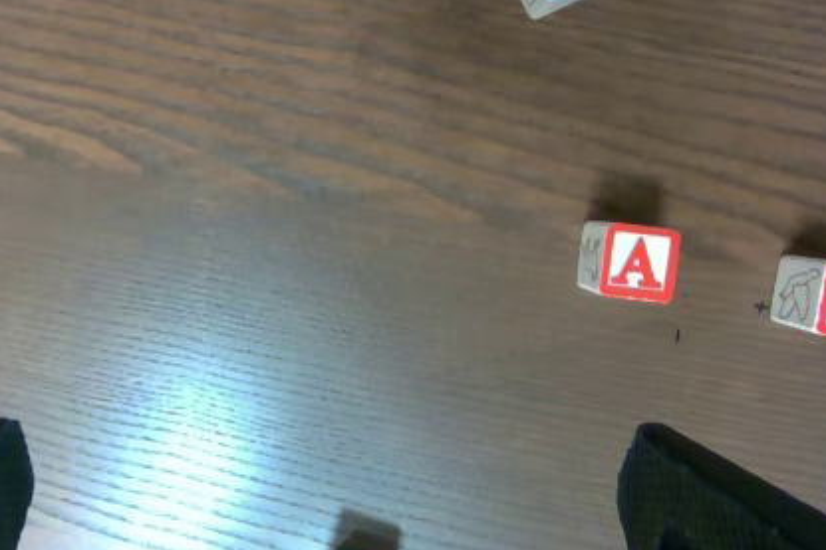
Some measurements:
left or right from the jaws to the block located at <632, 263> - right
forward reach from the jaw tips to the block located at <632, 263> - 16 cm
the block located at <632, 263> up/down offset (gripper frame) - 6 cm down
